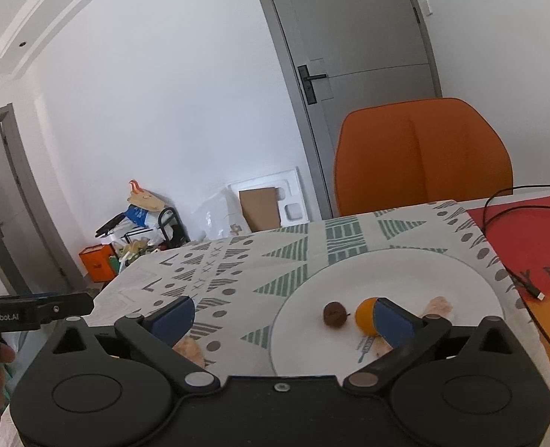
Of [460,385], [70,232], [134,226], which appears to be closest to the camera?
[460,385]

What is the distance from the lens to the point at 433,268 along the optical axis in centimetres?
25.5

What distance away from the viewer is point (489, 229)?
325 millimetres

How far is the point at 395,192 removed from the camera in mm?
644

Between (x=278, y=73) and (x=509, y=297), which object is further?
(x=278, y=73)

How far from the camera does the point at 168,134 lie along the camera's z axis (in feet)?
5.702

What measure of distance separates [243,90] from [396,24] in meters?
1.001

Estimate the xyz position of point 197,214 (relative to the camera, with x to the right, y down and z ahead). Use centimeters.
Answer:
(-51.8, -5.9, 182.4)

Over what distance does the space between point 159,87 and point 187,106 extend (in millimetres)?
265

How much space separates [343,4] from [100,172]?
2130 mm

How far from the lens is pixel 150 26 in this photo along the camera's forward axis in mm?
1399

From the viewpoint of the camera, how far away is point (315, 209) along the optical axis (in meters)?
1.778

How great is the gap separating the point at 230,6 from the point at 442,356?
6.069 ft

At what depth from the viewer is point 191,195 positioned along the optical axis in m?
1.906

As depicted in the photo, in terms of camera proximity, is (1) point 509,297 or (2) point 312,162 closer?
(1) point 509,297

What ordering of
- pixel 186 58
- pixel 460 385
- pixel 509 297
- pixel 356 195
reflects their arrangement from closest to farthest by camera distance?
pixel 460 385 → pixel 509 297 → pixel 356 195 → pixel 186 58

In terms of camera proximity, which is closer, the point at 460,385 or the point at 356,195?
the point at 460,385

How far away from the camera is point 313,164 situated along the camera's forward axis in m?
1.653

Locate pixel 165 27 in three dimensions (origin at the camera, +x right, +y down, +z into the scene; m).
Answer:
(-0.721, -1.284, 1.396)

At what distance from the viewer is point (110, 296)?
1.556ft

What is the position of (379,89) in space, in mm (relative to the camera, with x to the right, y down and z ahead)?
(585, -764, 1381)

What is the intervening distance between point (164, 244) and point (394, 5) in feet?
7.045

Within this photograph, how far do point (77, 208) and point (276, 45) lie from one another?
87.75 inches
